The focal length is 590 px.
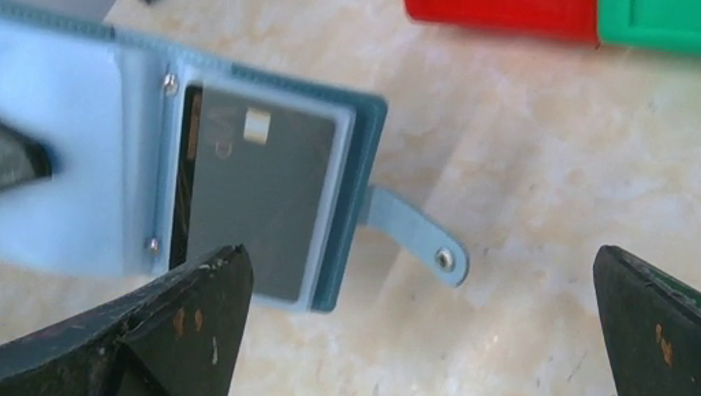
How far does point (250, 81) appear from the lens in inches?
8.51

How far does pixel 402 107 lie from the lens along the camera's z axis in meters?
0.357

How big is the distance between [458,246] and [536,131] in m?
0.110

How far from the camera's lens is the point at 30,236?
0.248 m

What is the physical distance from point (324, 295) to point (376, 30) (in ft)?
0.686

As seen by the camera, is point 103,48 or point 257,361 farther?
point 257,361

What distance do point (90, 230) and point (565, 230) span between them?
7.91 inches

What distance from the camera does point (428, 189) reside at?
323 mm

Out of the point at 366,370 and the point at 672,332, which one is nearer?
the point at 672,332

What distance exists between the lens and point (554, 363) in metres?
0.248

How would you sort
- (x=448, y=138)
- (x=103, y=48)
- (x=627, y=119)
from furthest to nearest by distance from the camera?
1. (x=448, y=138)
2. (x=627, y=119)
3. (x=103, y=48)

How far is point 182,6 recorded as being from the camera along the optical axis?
56.8 centimetres

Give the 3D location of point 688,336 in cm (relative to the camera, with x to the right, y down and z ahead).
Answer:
(5.4, 2.3, 8.9)

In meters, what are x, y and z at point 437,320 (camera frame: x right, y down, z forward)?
(0.044, 0.060, 0.290)

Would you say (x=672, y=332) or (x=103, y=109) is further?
(x=103, y=109)

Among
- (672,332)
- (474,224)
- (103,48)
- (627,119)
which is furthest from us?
(474,224)

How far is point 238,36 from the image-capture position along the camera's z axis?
19.45 inches

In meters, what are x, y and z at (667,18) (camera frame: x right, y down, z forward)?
(0.134, -0.076, 0.232)

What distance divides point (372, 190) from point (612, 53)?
5.67 inches

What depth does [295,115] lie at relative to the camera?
21.9 cm

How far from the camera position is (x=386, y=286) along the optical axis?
1.037 feet

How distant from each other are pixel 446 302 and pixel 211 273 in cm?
18.3
